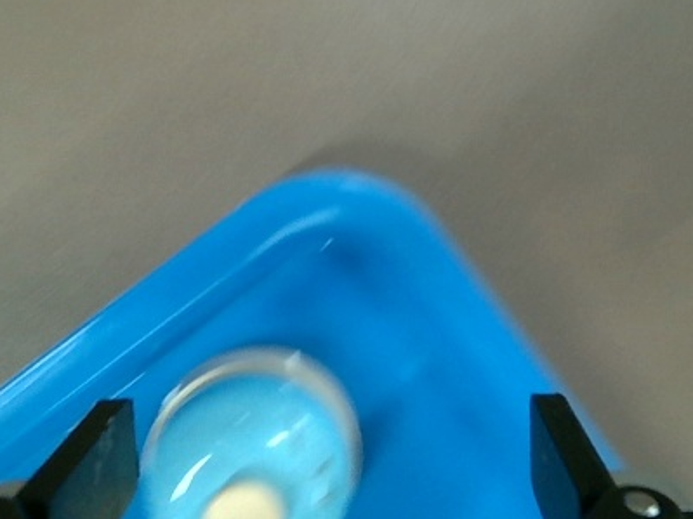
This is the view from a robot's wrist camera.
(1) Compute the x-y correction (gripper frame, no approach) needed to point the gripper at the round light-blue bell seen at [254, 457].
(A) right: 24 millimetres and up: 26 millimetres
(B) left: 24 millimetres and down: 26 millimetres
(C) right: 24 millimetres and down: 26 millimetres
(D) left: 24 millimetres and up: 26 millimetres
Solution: (B) left: 24 millimetres and down: 26 millimetres
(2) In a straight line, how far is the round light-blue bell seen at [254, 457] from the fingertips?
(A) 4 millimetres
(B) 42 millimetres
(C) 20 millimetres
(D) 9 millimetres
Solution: (B) 42 millimetres
